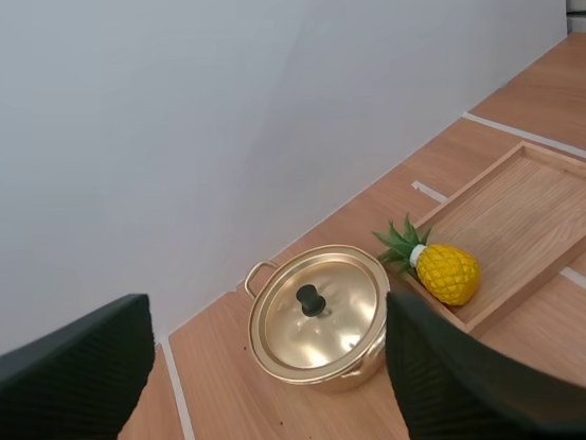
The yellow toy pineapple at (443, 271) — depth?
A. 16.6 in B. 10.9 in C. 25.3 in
A
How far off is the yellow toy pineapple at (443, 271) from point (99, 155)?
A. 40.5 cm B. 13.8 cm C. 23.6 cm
A
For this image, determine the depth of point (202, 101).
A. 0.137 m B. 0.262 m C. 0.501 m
C
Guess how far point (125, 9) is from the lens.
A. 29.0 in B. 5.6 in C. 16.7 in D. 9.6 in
C
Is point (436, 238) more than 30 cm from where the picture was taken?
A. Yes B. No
A
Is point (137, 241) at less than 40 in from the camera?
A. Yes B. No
A
